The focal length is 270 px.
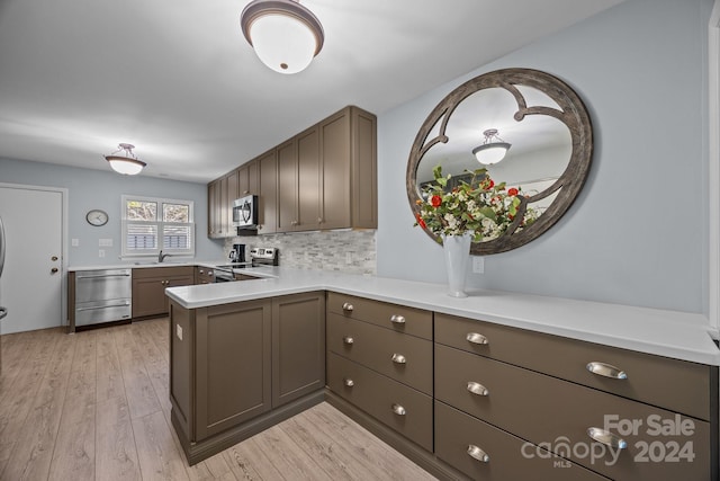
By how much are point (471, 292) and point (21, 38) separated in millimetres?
3157

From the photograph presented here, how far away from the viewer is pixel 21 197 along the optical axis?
12.9 feet

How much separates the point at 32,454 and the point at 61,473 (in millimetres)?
339

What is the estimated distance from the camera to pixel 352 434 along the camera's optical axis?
1.81m

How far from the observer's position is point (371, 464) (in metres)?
1.57

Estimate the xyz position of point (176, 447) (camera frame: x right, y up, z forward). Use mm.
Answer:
(-1130, -1272, 1689)

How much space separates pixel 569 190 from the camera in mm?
1559

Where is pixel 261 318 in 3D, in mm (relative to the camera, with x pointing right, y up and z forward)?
(-667, -526, 1863)

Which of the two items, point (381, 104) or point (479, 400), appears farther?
point (381, 104)

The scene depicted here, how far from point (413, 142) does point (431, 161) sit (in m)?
0.28

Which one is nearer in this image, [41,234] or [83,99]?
[83,99]

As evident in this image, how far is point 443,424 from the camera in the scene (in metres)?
1.45

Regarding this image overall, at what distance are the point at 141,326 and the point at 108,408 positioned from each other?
260cm

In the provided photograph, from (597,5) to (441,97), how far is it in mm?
959

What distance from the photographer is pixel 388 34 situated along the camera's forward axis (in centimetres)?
163

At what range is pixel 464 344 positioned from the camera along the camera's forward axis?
137cm

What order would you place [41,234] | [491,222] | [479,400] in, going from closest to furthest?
[479,400] → [491,222] → [41,234]

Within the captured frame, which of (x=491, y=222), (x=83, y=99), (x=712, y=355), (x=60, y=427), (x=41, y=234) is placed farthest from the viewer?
(x=41, y=234)

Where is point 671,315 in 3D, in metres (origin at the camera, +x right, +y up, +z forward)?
(1.38, -0.33, 1.22)

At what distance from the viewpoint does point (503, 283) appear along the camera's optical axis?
1837 millimetres

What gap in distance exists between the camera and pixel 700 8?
1.24 m

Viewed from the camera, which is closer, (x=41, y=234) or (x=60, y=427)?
(x=60, y=427)

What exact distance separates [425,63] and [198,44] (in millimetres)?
1468
